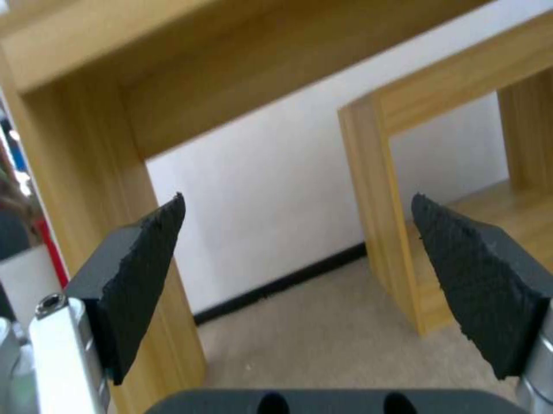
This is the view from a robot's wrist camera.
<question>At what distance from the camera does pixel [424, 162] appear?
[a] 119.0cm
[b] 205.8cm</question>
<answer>a</answer>
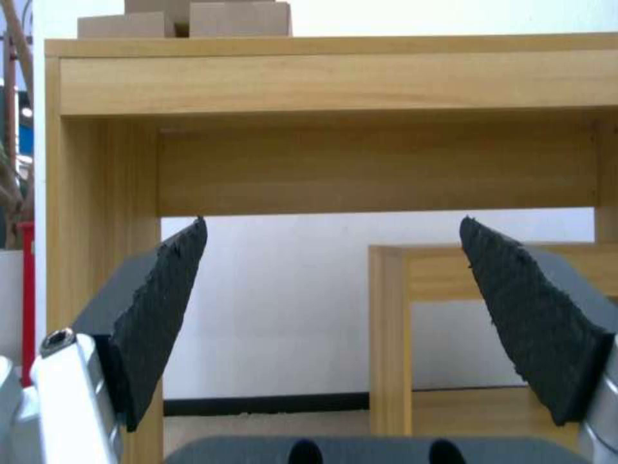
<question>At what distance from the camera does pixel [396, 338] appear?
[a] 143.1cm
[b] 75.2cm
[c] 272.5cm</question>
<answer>b</answer>
